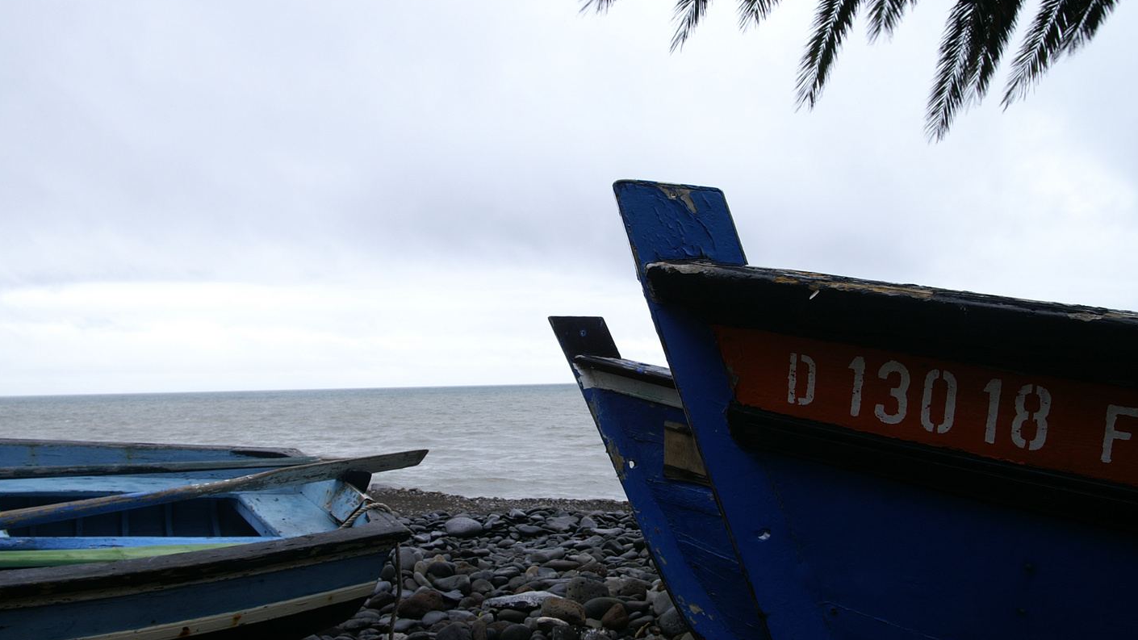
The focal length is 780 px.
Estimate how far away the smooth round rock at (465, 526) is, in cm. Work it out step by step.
Edge pixels: (443, 526), (483, 527)
Real size ≈ 34.8 cm
Size in the image = √((483 - 443)² + (527 - 526)²) = 40 px
Depth = focal length · real size / size in the image = 780 · 34.8 / 40 = 678.6 cm
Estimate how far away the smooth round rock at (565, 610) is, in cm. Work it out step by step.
Edge pixels: (541, 604), (585, 616)
Real size ≈ 24.0 cm
Size in the image = √((585 - 541)² + (616 - 604)²) = 46 px
Depth = focal length · real size / size in the image = 780 · 24.0 / 46 = 407.0 cm
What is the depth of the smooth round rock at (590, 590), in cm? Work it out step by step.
Edge pixels: (567, 587), (609, 595)
Real size ≈ 25.1 cm
Size in the image = √((609 - 567)² + (595 - 587)²) = 43 px
Depth = focal length · real size / size in the image = 780 · 25.1 / 43 = 455.3 cm
